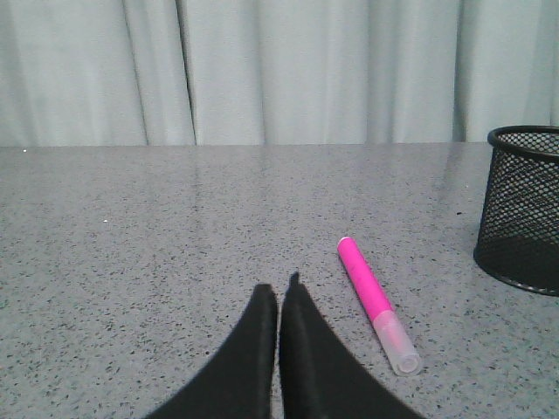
Question: Edge to edge, how wide is the magenta pen? Use a full sentence.
Answer: From the image, the width of the magenta pen is estimated at 15 mm.

